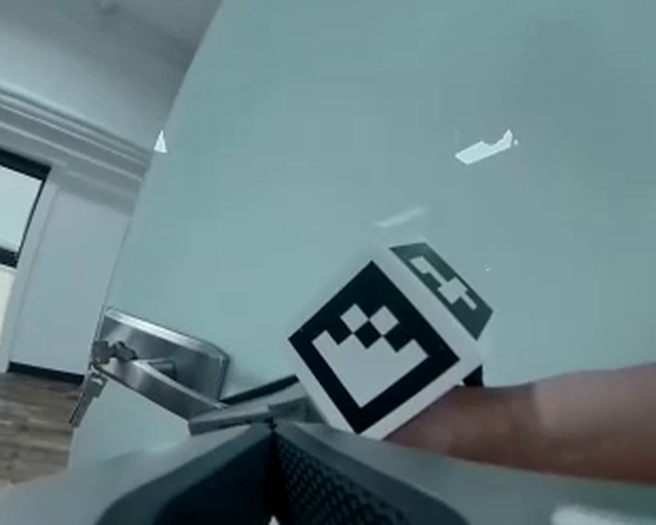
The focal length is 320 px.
Tell me which of the spot at pixel (392,318) and the spot at pixel (62,41) sits nearer to the lens.
=> spot at pixel (392,318)
How far is the spot at pixel (316,365) from me, looking through this camera (feet)? Number only.
=> 0.4
Quick one: the spot at pixel (34,221) nearer the lens than the spot at pixel (15,432)?
=> no
How far would I have to move to get from the spot at pixel (392,318) to the spot at pixel (113,117) in a straight line (feet)? Number only.
=> 9.6
What's the range from the camera to the spot at pixel (113,24) (feet)? Number only.
=> 6.5
What's the distance from my viewpoint to the spot at pixel (113,117) (feet)? Number only.
=> 6.9
